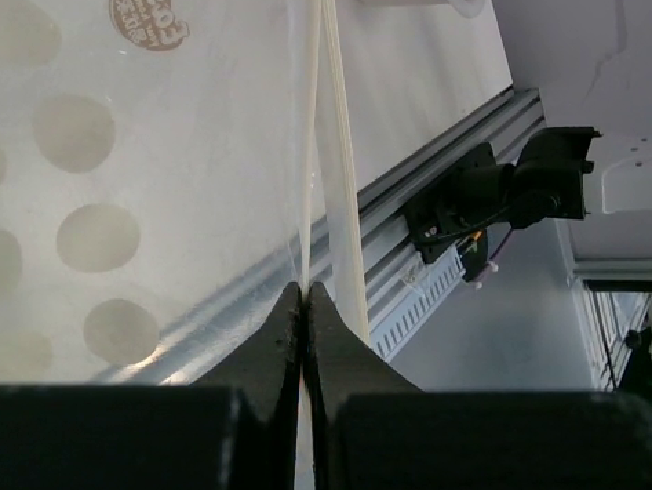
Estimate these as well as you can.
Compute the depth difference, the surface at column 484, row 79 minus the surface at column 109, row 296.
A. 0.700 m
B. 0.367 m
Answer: B.
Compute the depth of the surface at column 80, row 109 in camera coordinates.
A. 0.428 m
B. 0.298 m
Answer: B.
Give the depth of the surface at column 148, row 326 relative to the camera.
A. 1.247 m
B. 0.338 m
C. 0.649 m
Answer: B.
